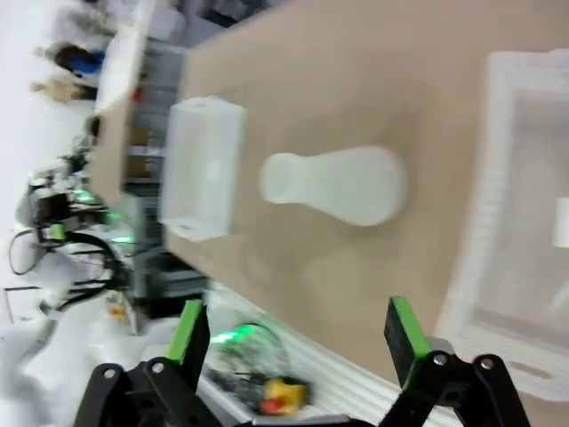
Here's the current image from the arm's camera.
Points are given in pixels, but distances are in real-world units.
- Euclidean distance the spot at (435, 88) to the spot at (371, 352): 36 centimeters
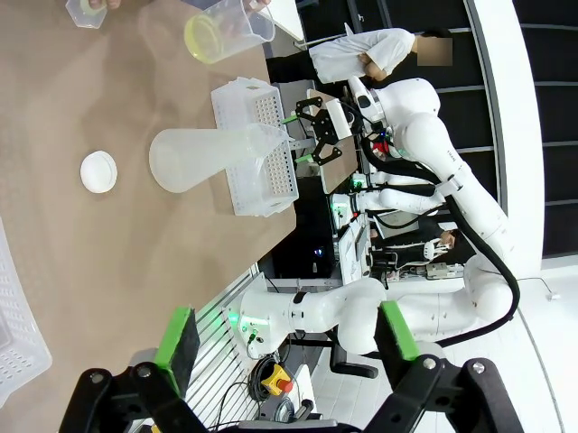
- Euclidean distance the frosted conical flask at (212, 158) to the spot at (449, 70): 447 centimeters
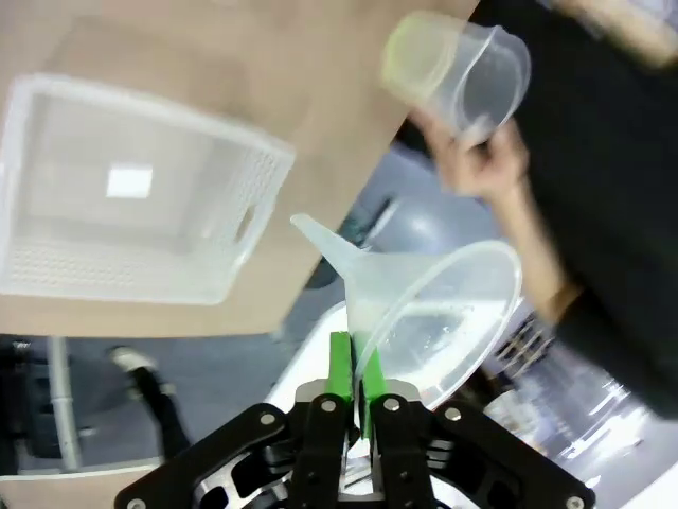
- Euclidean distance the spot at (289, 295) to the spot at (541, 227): 42 centimeters
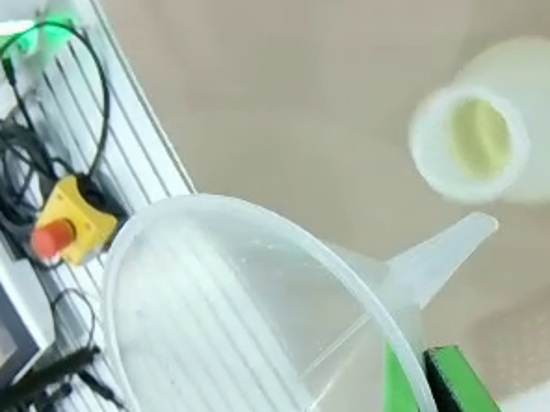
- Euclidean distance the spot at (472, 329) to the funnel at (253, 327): 32 centimeters
